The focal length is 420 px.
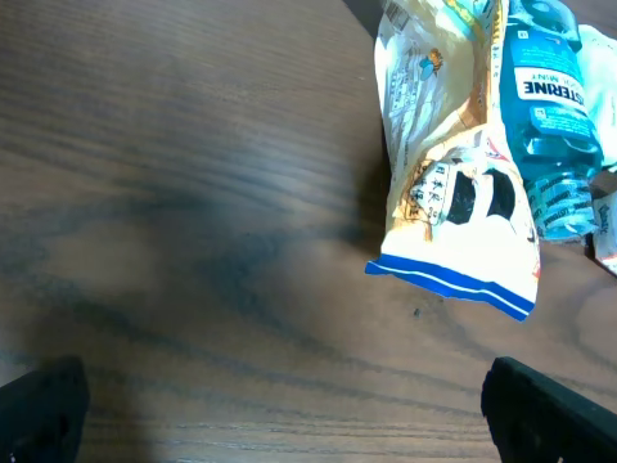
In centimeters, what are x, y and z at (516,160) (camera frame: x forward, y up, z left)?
(25.8, 4.3, -12.4)

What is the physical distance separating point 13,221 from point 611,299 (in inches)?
13.47

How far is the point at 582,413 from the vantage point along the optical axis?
2.72 inches

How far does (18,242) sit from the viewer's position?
0.16 metres

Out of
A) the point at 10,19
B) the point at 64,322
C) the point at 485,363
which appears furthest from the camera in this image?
the point at 485,363

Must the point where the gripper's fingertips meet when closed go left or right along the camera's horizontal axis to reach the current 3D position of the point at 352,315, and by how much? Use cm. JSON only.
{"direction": "right", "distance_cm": 2.9}

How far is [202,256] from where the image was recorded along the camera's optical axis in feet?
0.61

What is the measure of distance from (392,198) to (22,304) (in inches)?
6.15

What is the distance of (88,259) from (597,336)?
292 millimetres

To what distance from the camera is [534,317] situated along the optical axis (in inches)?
9.93

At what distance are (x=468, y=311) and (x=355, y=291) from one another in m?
0.07

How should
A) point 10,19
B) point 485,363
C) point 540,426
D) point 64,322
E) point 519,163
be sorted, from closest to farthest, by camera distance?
point 540,426, point 64,322, point 10,19, point 485,363, point 519,163

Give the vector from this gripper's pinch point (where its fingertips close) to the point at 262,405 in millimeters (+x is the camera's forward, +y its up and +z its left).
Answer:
(84, -41, 13)

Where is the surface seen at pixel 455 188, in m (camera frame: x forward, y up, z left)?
(0.168, 0.017, -0.057)

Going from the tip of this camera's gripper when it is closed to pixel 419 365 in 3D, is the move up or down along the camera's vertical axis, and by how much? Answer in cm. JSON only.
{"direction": "down", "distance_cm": 3.4}

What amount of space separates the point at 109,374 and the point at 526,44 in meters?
0.30

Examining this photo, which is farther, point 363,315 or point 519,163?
point 519,163

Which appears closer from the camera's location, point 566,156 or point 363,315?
point 363,315

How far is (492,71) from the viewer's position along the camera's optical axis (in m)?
0.18

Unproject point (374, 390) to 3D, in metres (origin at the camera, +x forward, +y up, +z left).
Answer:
(0.200, -0.076, -0.031)

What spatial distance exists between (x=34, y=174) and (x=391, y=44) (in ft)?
0.68

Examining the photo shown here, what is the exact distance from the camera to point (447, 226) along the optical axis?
173mm

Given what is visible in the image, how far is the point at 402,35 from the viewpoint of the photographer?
24.0 centimetres

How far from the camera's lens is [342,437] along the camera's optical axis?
0.19m

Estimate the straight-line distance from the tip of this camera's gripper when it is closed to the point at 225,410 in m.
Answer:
0.09

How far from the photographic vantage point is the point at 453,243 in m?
0.18

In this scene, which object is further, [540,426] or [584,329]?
[584,329]
